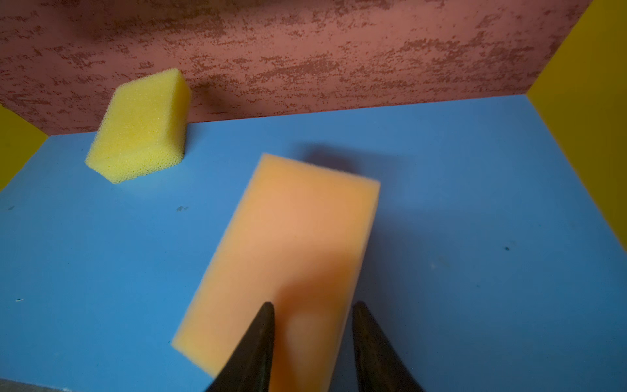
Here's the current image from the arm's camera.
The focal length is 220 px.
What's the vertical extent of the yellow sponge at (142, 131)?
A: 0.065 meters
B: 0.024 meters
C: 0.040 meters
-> B
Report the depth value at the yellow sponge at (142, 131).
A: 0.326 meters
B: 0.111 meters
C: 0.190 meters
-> C
